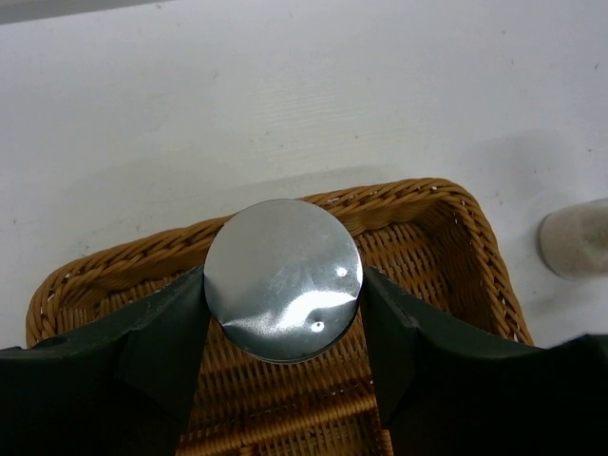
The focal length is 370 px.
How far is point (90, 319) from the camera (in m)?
0.250
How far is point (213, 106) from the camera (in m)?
0.310
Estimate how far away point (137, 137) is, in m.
0.299
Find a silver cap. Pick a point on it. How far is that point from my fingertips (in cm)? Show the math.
Where the fingertips would meet: pixel (285, 274), depth: about 14.9 cm
Silver cap: pixel (283, 278), depth: about 13.2 cm
Forward = object depth - fingertip depth = 13.2 - 14.9 = -1.7 cm
Right of the fingertips: about 0.0 cm
Down from the fingertips: about 0.0 cm
Distance = sqrt(forward^2 + right^2 + down^2) = sqrt((-1.7)^2 + 0.0^2 + 0.0^2) = 1.7 cm
